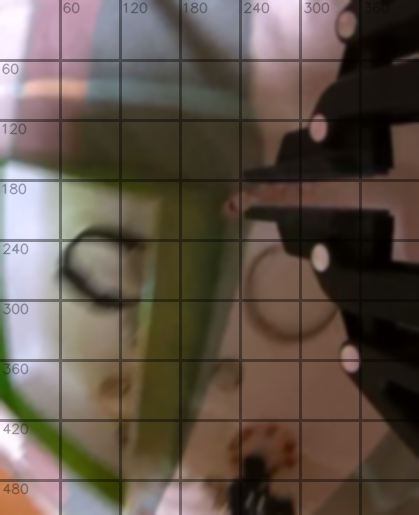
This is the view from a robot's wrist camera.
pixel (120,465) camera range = 27.4 centimeters
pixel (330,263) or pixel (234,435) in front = pixel (330,263)
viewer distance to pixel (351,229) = 7.5 centimeters
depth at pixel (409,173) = 14.4 centimeters
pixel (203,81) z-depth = 18.4 centimeters
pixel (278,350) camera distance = 20.2 centimeters
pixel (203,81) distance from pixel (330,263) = 15.5 centimeters
